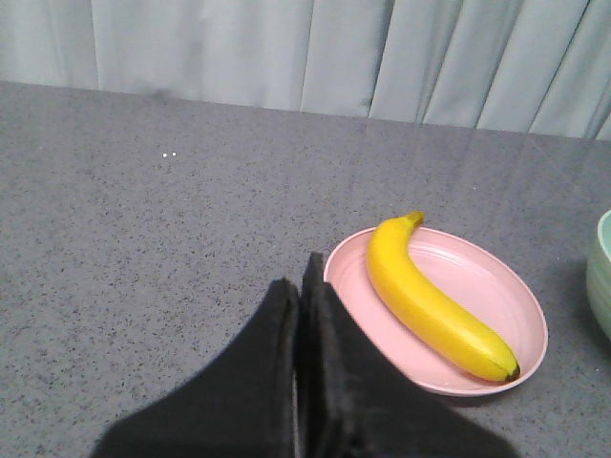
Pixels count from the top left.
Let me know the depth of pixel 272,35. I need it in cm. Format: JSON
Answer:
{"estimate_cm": 70}
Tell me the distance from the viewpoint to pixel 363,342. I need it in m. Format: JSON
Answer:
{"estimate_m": 0.09}
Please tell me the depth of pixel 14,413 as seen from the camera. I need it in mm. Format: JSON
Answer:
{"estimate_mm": 320}
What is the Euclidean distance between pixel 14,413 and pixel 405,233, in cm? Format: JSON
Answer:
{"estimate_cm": 35}
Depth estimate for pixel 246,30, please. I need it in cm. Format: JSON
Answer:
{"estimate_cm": 70}
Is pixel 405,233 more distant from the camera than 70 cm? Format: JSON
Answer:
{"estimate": false}
